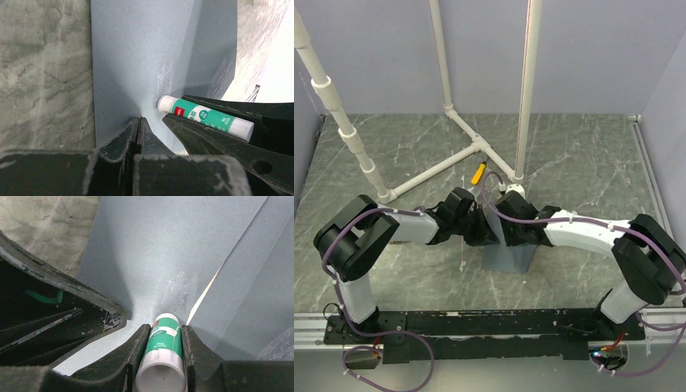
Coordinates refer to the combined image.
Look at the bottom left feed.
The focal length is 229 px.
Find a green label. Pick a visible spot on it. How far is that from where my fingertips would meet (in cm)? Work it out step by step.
Where the fingertips would meet: at (167, 329), depth ≈ 14.9 cm
Green label: at (163, 340), depth ≈ 11.0 cm
Ahead = object depth - fingertip depth = 11.0 - 14.9 = -3.9 cm
Right of the fingertips ≈ 0.0 cm
Down from the fingertips ≈ 0.0 cm
Straight-line distance = √(ahead² + right² + down²) = √((-3.9)² + 0.0² + 0.0²) = 3.9 cm
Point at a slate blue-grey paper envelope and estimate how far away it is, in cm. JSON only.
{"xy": [180, 239], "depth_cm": 14.6}
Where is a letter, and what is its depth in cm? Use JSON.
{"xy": [204, 295], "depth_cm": 15.6}
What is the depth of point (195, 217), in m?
0.142
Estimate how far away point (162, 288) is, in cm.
15.7
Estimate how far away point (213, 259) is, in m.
0.149
